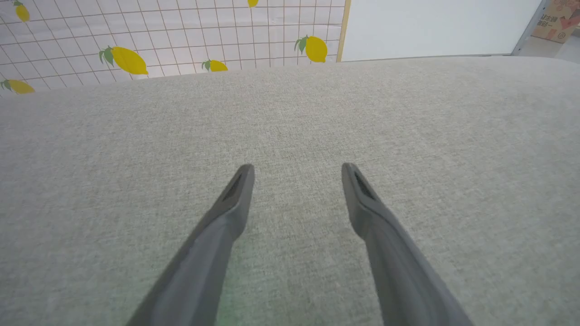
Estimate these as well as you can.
1. Between the lemon-patterned wall at (136, 41) and the spot at pixel (509, 61), how far is it?
34.1 inches
2. Measure the spot at pixel (505, 91) to the spot at pixel (362, 72), straight line.
6.1 inches
3. Which one is more distant from the lens: the lemon-patterned wall at (136, 41) or the spot at pixel (99, 197)?
the lemon-patterned wall at (136, 41)
4. Is the spot at pixel (326, 94) nearer the camera than the spot at pixel (509, 61), or is it the reverse?
the spot at pixel (326, 94)
5. Estimate the true distance between the spot at pixel (114, 168) and the spot at pixel (302, 118).
5.2 inches
6. Say which is nearer to the lens: the spot at pixel (302, 118) or the spot at pixel (362, 72).
the spot at pixel (302, 118)
7. what is distance of the spot at pixel (505, 91) to the camera
9.1 inches
